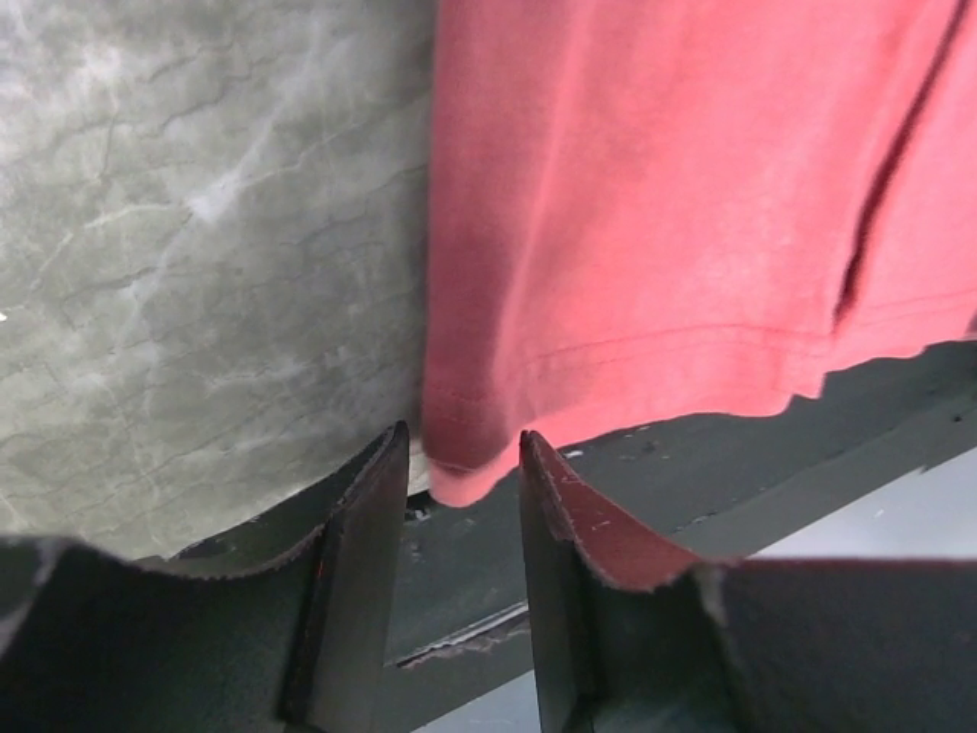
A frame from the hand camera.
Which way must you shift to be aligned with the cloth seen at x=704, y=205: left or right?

Right

